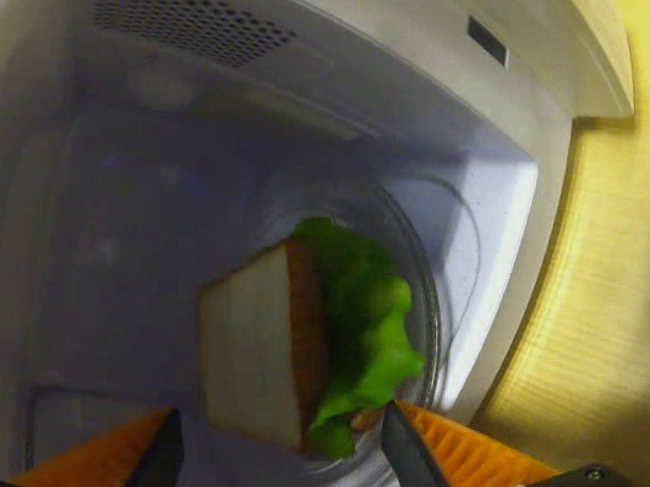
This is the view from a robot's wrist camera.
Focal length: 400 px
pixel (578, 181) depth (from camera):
0.169 metres
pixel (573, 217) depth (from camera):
0.173 metres
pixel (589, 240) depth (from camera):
0.166 metres
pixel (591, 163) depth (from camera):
0.163 metres
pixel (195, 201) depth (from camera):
0.387 metres
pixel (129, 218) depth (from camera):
0.351 metres
